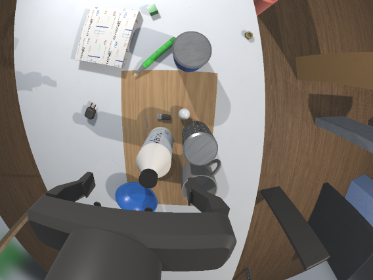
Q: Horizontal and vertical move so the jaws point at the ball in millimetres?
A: right: 54 / up: 14
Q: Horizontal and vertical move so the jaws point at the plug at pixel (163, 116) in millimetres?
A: right: 5 / up: 4
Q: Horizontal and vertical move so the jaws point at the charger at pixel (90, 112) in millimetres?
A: left: 191 / up: 22
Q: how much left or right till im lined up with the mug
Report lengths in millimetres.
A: right: 114
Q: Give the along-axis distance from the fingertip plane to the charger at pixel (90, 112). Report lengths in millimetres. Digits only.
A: 282
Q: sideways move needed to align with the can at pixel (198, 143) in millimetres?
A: right: 80
